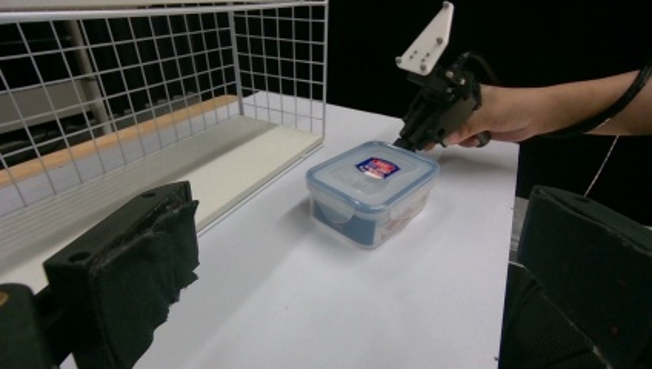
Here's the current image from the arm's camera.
Operator: Report the depth value at the point at 56,211. Answer in a sentence.
Robot: The image puts the point at 56,211 at a depth of 31.4 cm.
Operator: Depth to the point at 219,132, please. Answer in a sentence.
Robot: From the lens, the point at 219,132 is about 48.4 cm away.
Operator: Quick one: the point at 209,240 nearer the lens than the point at 254,351? True or false?
Robot: false
Operator: how far away is the point at 423,271 from the camera in this shot
Use a full sentence.
Robot: The distance from the camera to the point at 423,271 comes out to 28.2 cm.
Operator: Say the depth of the point at 395,208. Answer in a sentence.
Robot: The image puts the point at 395,208 at a depth of 29.0 cm.
Operator: Length of the straight line joining the point at 395,208 and the point at 474,334? Answer in a sentence.
Robot: The segment joining the point at 395,208 and the point at 474,334 has a length of 11.1 cm.
Operator: For the log: distance between the point at 56,211 and the point at 219,132? Answer in a sentence.
Robot: A straight line from the point at 56,211 to the point at 219,132 would be 22.2 cm long.
